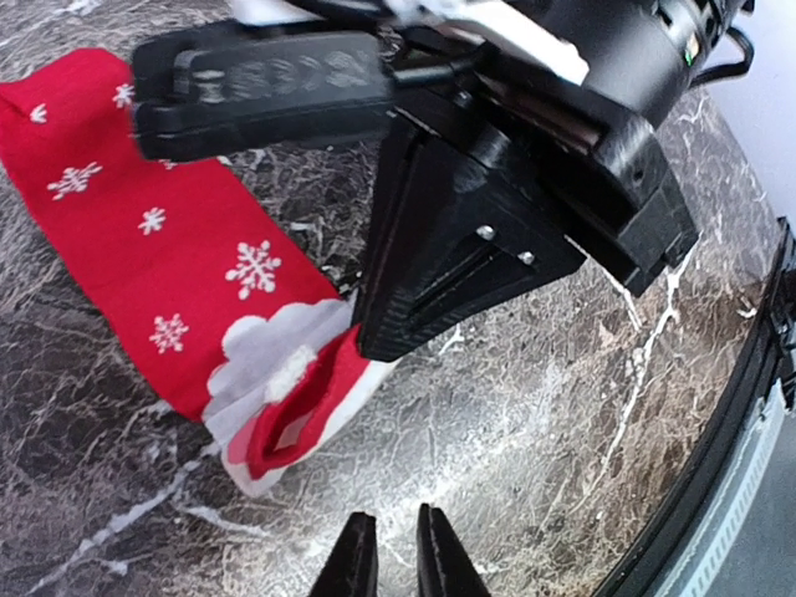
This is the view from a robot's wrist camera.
Input: How big is the gap between the gripper tips and the red fabric at (65, 117)? Answer in cm. Roughly is fine.
Output: 22 centimetres
